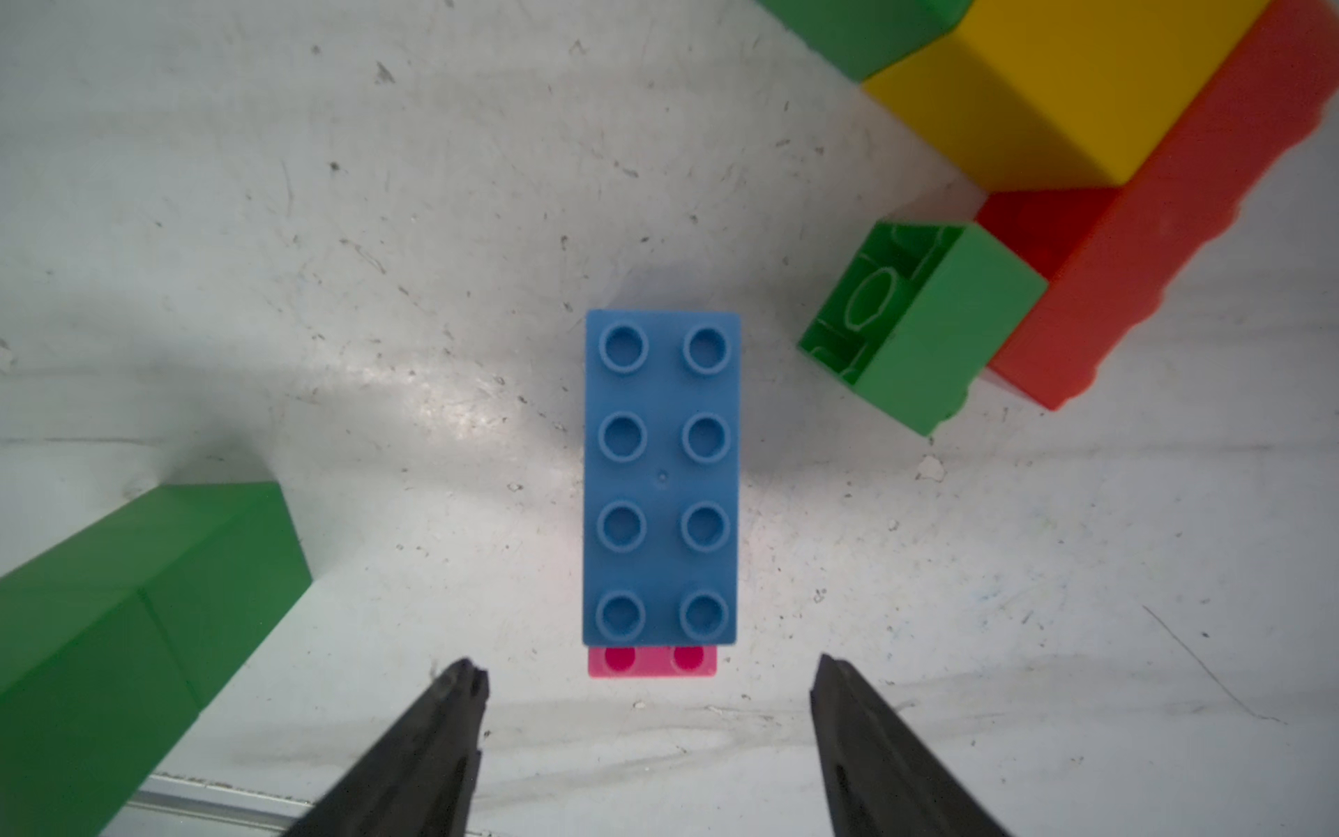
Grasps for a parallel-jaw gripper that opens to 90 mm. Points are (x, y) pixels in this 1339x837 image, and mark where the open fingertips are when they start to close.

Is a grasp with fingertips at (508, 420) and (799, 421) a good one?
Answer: Yes

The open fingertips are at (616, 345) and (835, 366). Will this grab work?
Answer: No

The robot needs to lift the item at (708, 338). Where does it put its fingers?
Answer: [[545, 437], [764, 441]]

